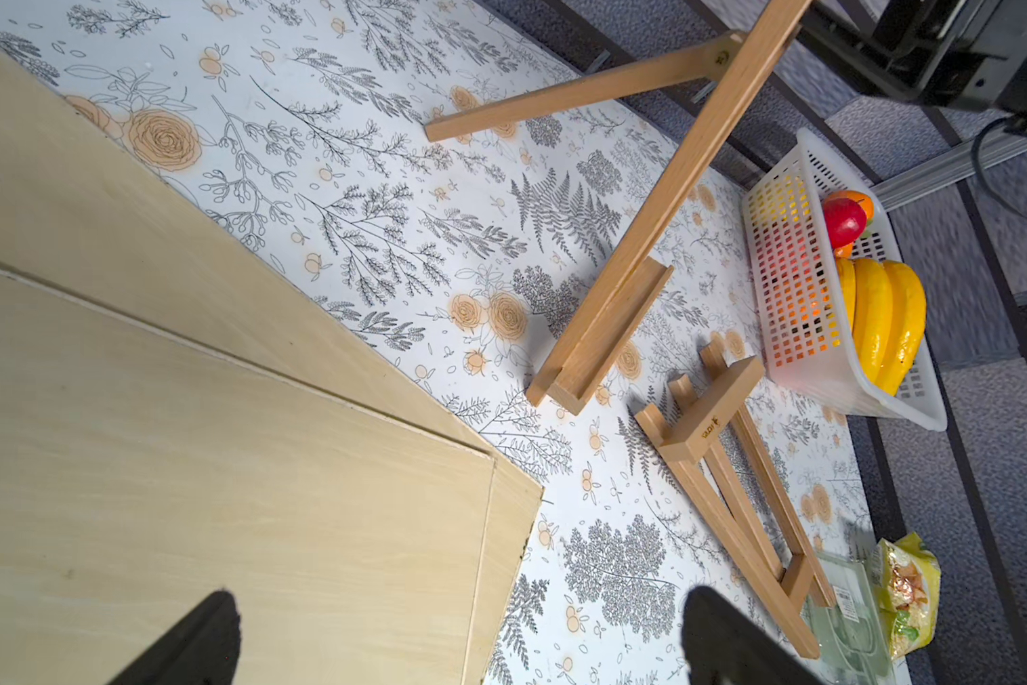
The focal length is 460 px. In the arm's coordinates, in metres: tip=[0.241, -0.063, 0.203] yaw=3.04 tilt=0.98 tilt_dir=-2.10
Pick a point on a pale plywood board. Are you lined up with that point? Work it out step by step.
Pale plywood board: at (53, 472)
Spot straight below the gripper: (276, 572)
Error right in the image: about -0.101 m
Error up in the image: about 0.041 m
Image right, in the arm's axes = (cos(yaw), sin(yaw)) = (cos(3.04), sin(3.04)) = (-0.995, 0.101)
Image up, in the arm's axes = (-sin(yaw), cos(yaw)) = (-0.101, -0.995)
Move = error right * image right + error up * image up = -0.101 * (-0.995, 0.101) + 0.041 * (-0.101, -0.995) = (0.096, -0.051) m
New position = tip + move = (0.241, -0.063) + (0.096, -0.051) = (0.337, -0.114) m
Distance to move = sqrt(0.096^2 + (-0.051)^2) = 0.109 m
Lined up (within 0.02 m)? 0.109 >= 0.02, so no
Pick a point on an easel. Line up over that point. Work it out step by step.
Easel: at (559, 379)
Spot straight below the gripper: (276, 572)
Error right in the image: about 0.175 m
Error up in the image: about 0.117 m
Image right, in the arm's axes = (cos(yaw), sin(yaw)) = (cos(3.04), sin(3.04)) = (-0.995, 0.101)
Image up, in the arm's axes = (-sin(yaw), cos(yaw)) = (-0.101, -0.995)
Move = error right * image right + error up * image up = 0.175 * (-0.995, 0.101) + 0.117 * (-0.101, -0.995) = (-0.186, -0.099) m
New position = tip + move = (0.241, -0.063) + (-0.186, -0.099) = (0.055, -0.162) m
Distance to move = sqrt((-0.186)^2 + (-0.099)^2) = 0.211 m
Already lined up (within 0.02 m)? 0.211 >= 0.02, so no
